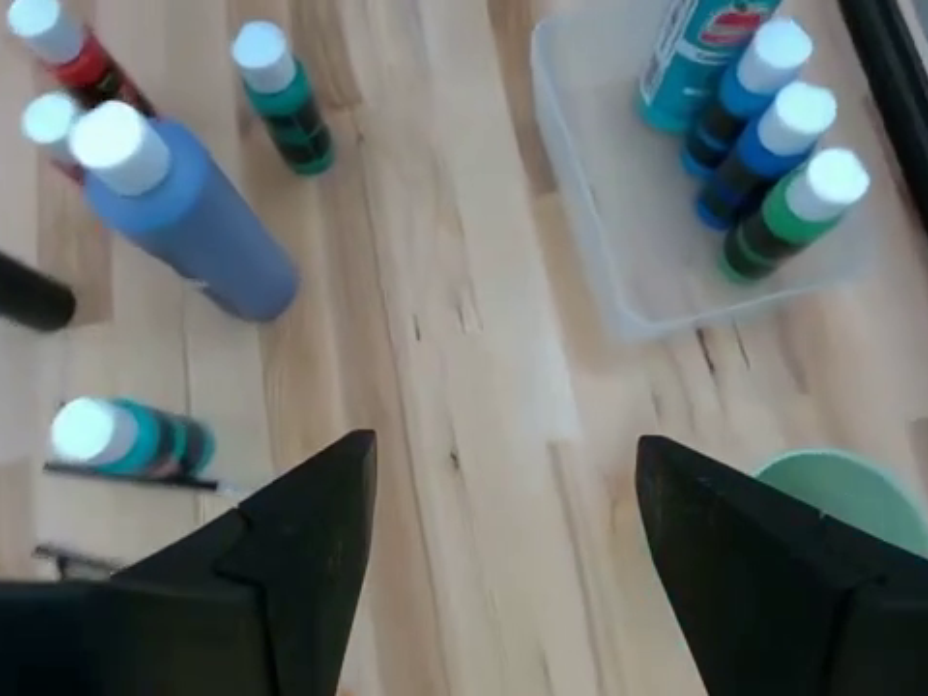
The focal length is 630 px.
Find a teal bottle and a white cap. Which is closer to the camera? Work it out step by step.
Teal bottle: at (271, 70), depth: about 30.5 cm
White cap: at (122, 151), depth: about 22.1 cm
Depths: 22.1 < 30.5
Closer: white cap
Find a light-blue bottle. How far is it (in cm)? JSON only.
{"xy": [706, 31], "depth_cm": 30.7}
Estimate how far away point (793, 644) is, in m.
0.065
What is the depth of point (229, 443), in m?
0.358
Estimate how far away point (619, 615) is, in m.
0.331
